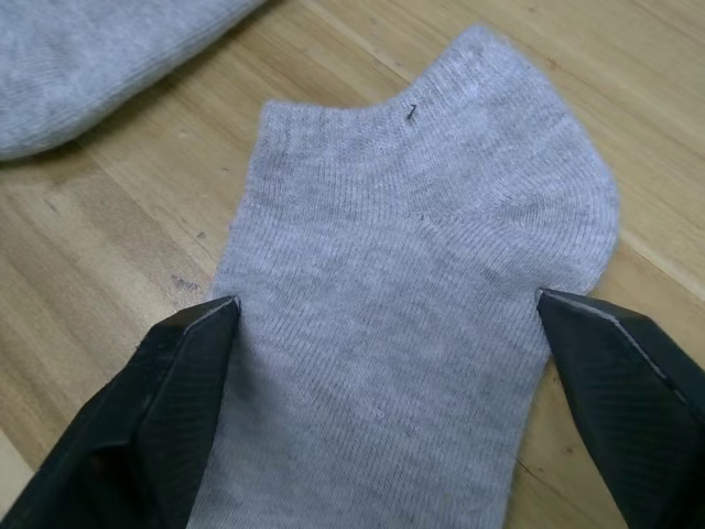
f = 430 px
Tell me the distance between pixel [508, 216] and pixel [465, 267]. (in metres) About 0.019 metres
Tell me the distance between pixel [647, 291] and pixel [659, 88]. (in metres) About 0.071 metres
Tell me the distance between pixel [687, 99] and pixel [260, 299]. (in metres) About 0.146 metres
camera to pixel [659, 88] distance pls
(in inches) About 5.4 inches
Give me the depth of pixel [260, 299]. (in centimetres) About 10.0 centimetres
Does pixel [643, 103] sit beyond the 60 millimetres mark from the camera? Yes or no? Yes
